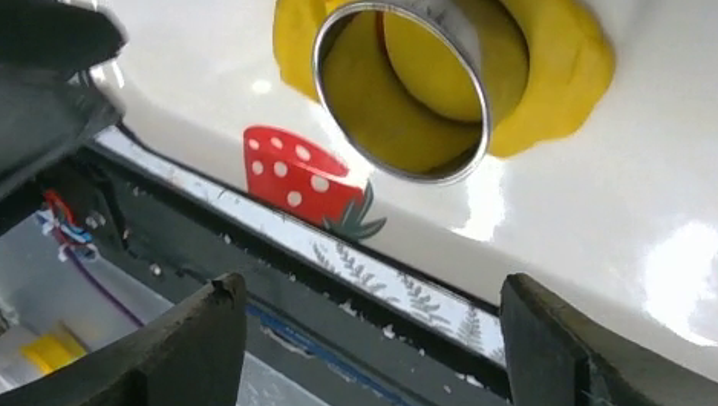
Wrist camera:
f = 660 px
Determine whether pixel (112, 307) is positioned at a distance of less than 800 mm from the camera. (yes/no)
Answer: yes
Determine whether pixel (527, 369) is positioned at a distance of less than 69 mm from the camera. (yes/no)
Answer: no
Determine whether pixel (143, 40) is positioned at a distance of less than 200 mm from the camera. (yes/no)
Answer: no
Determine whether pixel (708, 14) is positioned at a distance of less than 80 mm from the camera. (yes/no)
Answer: no
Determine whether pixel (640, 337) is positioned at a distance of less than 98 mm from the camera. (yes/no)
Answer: no
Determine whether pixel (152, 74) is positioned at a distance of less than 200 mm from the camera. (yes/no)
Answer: no
